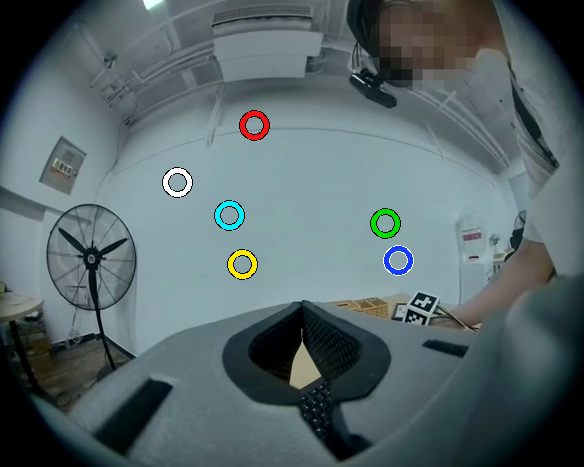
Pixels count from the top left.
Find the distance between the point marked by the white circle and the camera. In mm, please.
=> about 859 mm
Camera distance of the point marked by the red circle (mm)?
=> about 985 mm
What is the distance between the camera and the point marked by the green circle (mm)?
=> about 878 mm
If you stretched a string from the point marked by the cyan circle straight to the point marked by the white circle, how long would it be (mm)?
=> about 584 mm
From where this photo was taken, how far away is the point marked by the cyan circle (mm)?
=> about 833 mm
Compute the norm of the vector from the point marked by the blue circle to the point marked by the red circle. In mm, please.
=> about 1567 mm
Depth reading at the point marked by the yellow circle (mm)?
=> about 783 mm
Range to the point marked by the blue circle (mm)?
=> about 832 mm
